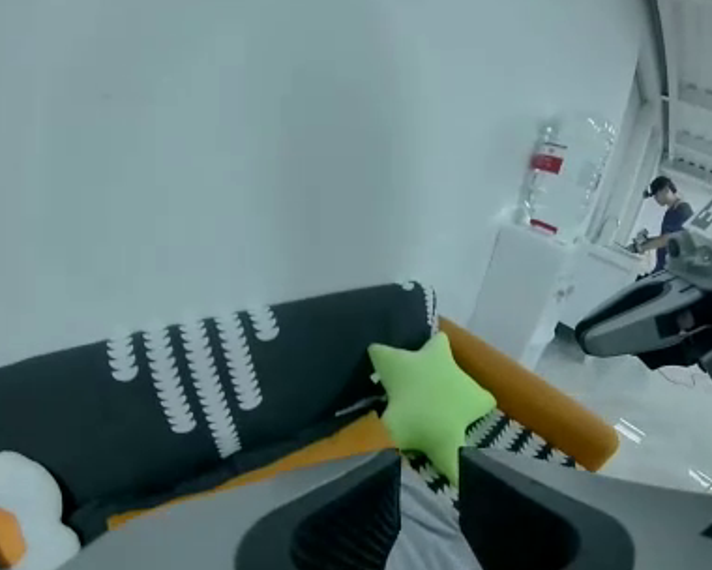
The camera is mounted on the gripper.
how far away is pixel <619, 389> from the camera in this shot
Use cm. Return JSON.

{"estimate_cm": 132.0}

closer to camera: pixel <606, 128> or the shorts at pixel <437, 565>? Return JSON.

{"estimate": "shorts at pixel <437, 565>"}

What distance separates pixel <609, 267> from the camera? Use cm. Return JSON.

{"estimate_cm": 137.3}

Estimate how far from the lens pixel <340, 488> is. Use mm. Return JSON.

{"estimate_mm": 73}

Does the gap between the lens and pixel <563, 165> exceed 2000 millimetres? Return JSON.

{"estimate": false}

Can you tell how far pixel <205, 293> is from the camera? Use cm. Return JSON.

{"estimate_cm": 53.9}

